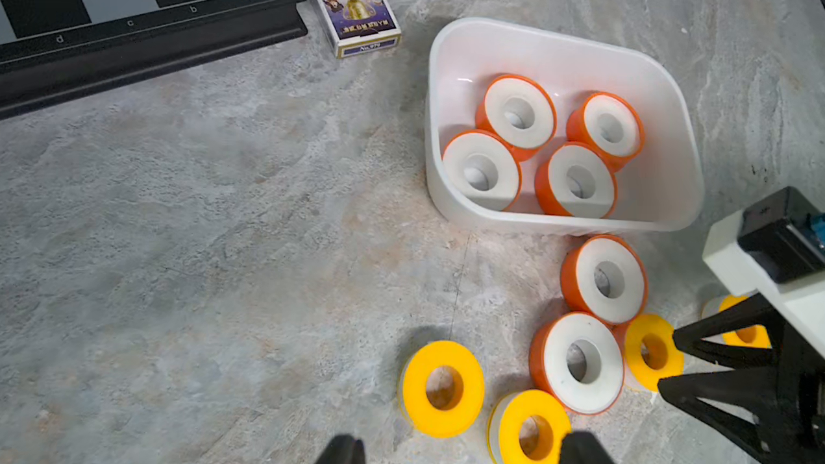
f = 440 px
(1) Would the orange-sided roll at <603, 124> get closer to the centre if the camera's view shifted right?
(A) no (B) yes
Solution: B
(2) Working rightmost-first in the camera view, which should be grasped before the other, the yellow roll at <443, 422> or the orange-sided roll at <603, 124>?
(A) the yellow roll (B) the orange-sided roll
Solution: B
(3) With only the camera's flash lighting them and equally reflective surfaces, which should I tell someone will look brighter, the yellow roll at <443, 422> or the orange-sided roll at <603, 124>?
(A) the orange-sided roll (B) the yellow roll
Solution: B
